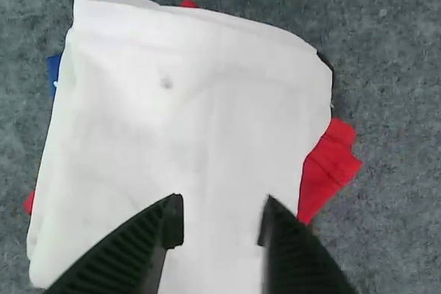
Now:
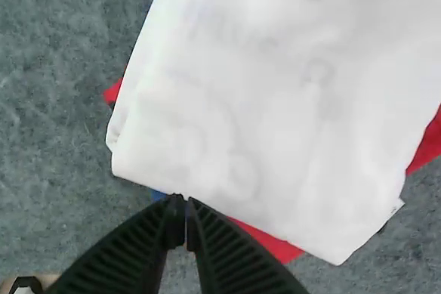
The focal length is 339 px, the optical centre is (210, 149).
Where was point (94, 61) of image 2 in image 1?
[15, 175]
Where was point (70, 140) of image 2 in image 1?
[3, 256]
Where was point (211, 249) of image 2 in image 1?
on the gripper
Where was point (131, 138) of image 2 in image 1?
[47, 242]
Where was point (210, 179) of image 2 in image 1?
hidden
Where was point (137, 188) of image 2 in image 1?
hidden
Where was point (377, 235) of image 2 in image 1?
hidden
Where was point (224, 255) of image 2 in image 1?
on the gripper
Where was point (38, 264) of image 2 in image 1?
out of view
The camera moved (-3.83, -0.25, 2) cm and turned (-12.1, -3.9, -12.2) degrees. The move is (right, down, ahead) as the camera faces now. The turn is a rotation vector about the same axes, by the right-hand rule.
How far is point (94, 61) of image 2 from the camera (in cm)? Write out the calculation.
In image 1: (15, 175)
Lens distortion: small
With the camera's turn undone = (15, 175) rotated by (12.1, 3.9, 12.2) degrees = (48, 65)
Shift in x = 48 - 94 = -46 px
Pixels from centre = 48 - 210 = -162 px
Depth = (focal length × move right - pixels from centre × move ahead) / shift = (339 × (-3.83) - (-162) × 2) / (-46) = (-1298.37 - (-324)) / (-46) = -974.37 / (-46) = 21.2 cm
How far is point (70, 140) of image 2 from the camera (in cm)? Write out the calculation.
In image 1: (3, 256)
Lens distortion: small
With the camera's turn undone = (3, 256) rotated by (12.1, 3.9, 12.2) degrees = (30, 139)
Shift in x = 30 - 70 = -40 px
Pixels from centre = 30 - 210 = -180 px
Depth = (focal length × move right - pixels from centre × move ahead) / shift = (339 × (-3.83) - (-180) × 2) / (-40) = (-1298.37 - (-360)) / (-40) = -938.37 / (-40) = 23.5 cm
